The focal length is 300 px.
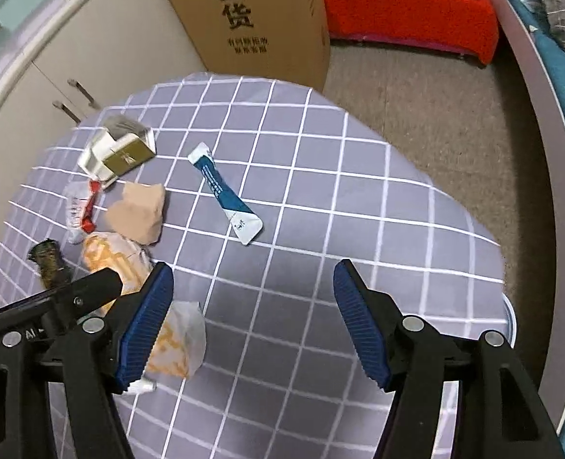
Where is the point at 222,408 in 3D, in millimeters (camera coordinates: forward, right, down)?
(190, -40, 134)

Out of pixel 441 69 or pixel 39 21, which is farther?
pixel 441 69

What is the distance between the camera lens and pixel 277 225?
229 mm

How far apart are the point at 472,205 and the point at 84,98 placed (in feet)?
3.988

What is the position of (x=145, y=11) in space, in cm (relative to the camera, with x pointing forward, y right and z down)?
(66.7, -41.1, -65.6)

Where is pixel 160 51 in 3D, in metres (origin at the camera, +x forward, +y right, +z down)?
(0.796, -0.395, -0.575)

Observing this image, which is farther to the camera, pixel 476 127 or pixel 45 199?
pixel 476 127

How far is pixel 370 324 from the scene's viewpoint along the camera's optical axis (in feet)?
0.279

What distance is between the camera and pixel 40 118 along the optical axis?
18.97 inches

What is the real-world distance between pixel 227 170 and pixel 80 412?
230mm

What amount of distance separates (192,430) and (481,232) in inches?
10.60

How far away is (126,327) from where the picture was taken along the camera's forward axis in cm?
7.2

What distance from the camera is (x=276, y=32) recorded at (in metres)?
0.815

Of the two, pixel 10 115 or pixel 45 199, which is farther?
pixel 10 115

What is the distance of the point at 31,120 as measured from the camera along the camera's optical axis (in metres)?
0.461

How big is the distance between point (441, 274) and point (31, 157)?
763 mm

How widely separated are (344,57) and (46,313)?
4.589 feet

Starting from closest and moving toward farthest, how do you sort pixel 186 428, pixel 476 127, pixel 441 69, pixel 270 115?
pixel 186 428, pixel 270 115, pixel 476 127, pixel 441 69

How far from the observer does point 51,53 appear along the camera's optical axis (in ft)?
1.457

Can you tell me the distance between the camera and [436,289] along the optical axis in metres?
0.189

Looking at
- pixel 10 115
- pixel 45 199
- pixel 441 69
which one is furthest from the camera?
pixel 441 69

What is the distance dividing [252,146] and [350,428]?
24.0cm

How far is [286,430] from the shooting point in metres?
0.178
